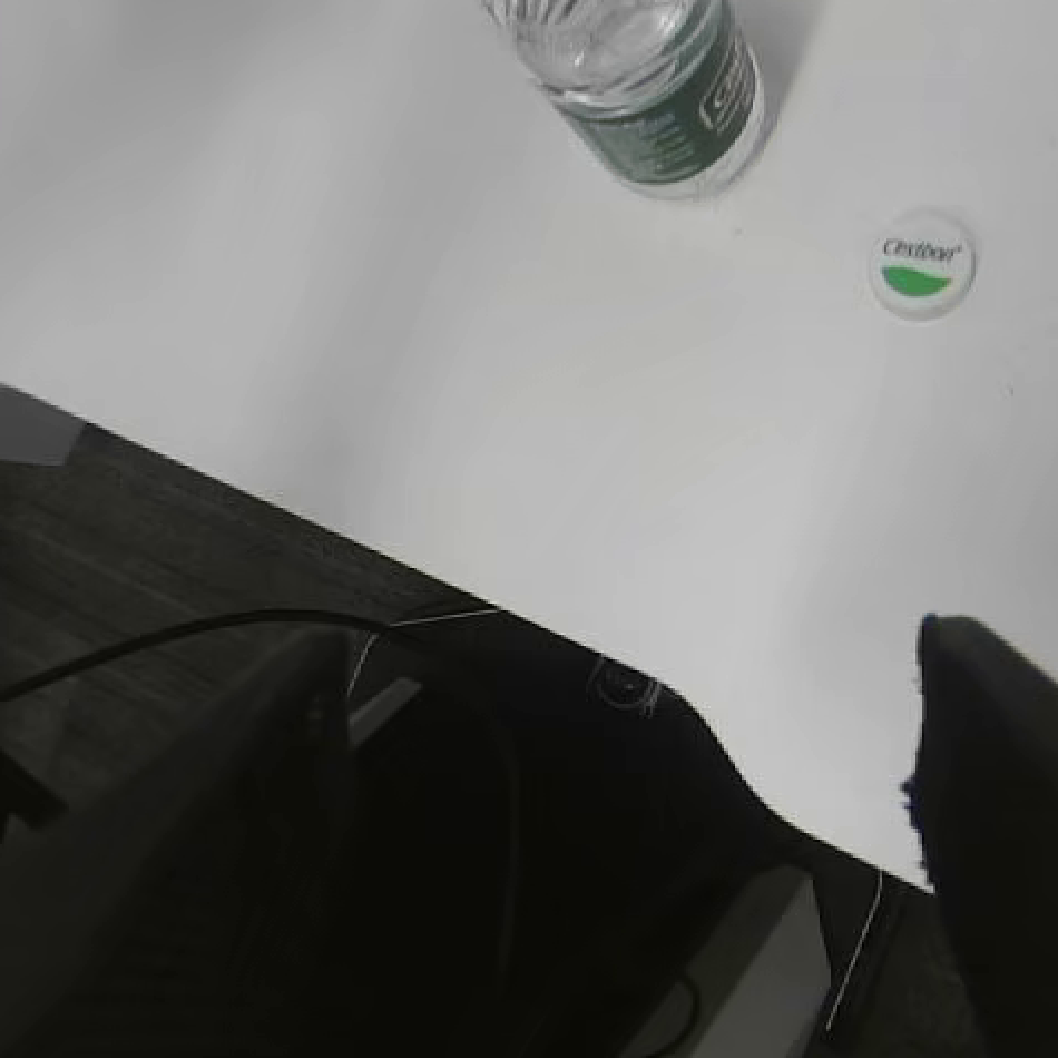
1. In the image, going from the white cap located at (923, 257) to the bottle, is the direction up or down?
up
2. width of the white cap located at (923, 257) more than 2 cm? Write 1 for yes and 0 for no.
1
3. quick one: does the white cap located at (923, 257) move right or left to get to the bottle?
left
